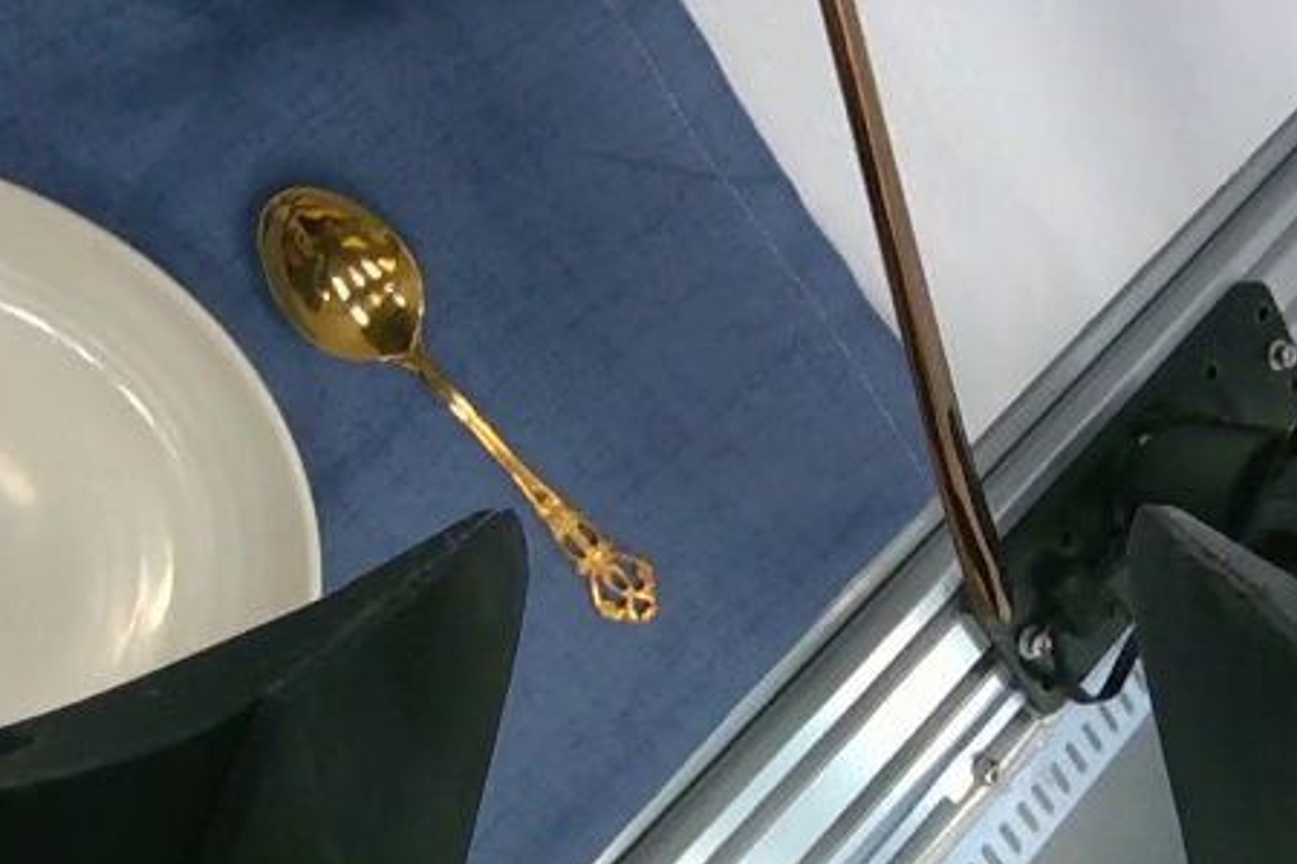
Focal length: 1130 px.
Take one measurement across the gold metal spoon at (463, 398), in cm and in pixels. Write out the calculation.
Real span ≈ 15.9 cm
Edge pixels: (267, 202), (658, 593)
Span in the image = sqrt((658 - 267)^2 + (593 - 202)^2) = 553 px
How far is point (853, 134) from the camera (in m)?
0.368
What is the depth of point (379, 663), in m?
0.104
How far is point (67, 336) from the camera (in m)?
0.260
